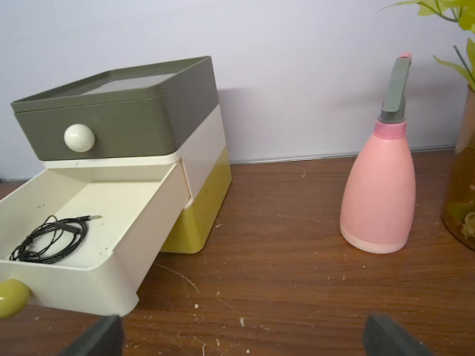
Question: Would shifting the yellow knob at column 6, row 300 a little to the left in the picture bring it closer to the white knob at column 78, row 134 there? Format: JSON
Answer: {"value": "no"}

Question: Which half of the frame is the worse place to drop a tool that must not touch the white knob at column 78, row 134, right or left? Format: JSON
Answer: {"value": "left"}

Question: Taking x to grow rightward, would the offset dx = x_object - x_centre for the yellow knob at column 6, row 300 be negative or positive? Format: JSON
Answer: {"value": "negative"}

